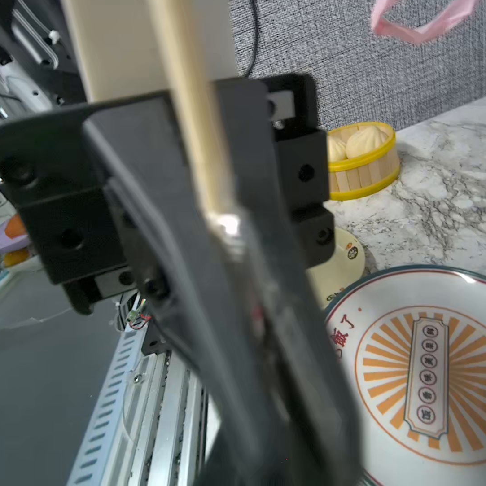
- Q: lateral offset of the white plate seen at (476,383) from the end effector's fingertips. Report lengths in inches.
- 6.4 inches right
- The white plate seen at (476,383) — depth in inches?
- 9.2 inches
